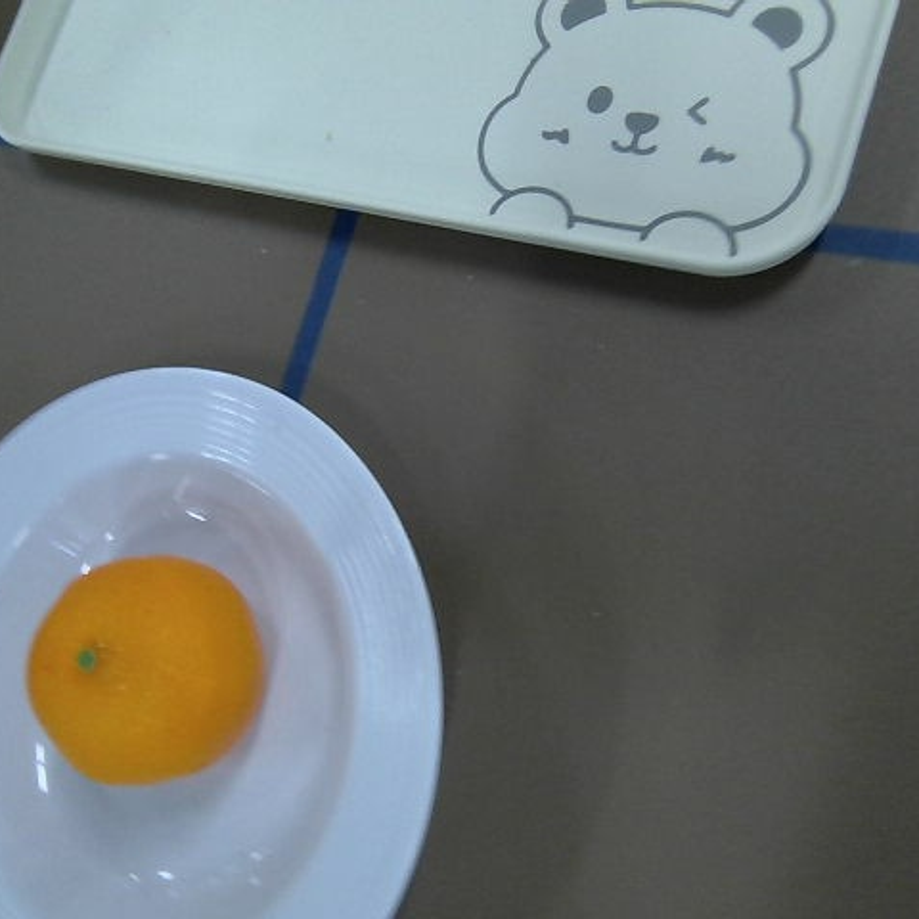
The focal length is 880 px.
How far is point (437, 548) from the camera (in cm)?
30.1
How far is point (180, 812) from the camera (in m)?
0.305
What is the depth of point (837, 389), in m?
0.267
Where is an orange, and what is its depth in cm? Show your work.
Position in the image: (146, 655)
Edges: (32, 697), (258, 641)
Apparent size = √((258 − 32)² + (697 − 641)²) = 233 px
True size ≈ 7.0 cm
Depth = focal length × true size ÷ apparent size = 880 × 7.0 ÷ 233 = 26.4 cm
